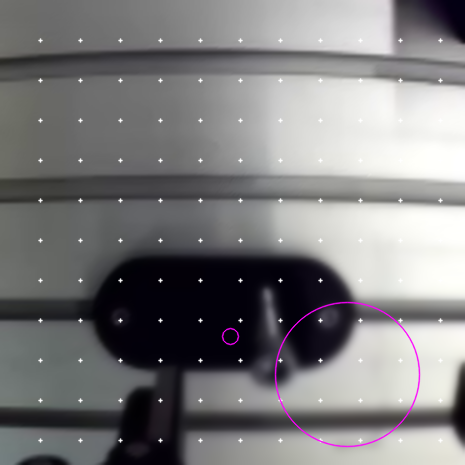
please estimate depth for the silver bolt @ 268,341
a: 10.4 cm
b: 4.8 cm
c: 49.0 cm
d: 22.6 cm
d
